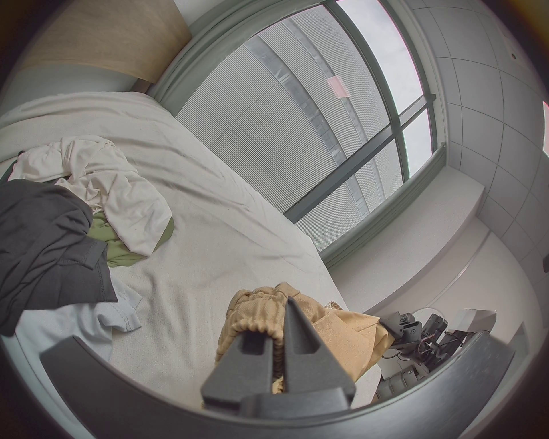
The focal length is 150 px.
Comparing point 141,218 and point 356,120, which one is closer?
point 141,218

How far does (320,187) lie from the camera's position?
1.44 meters

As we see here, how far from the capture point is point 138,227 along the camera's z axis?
20.7cm

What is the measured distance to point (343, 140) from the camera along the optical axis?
1251mm

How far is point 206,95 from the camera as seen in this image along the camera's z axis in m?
0.79

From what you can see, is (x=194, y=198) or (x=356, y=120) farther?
(x=356, y=120)

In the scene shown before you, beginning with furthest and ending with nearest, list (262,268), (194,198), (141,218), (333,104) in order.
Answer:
(333,104) → (262,268) → (194,198) → (141,218)

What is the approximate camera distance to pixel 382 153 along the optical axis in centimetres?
130.4

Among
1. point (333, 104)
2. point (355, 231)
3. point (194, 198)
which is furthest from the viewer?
point (355, 231)

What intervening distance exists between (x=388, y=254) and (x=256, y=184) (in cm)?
183.0

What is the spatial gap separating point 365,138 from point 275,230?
1.38 m

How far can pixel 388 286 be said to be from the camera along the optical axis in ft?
4.67

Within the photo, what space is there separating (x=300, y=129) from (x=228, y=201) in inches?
36.73

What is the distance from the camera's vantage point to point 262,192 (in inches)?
53.45

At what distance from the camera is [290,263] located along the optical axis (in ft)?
2.33

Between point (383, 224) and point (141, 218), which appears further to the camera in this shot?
point (383, 224)

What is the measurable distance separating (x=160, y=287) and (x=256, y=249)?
369mm

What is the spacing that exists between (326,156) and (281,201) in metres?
0.62

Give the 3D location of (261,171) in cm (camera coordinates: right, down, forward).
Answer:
(-10.5, -42.0, 123.9)

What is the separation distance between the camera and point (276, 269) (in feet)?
1.83

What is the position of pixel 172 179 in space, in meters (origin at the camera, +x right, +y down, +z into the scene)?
(-0.313, -0.124, 0.392)

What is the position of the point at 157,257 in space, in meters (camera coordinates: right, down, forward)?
(-0.218, 0.070, 0.229)

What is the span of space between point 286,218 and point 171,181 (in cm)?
110.1
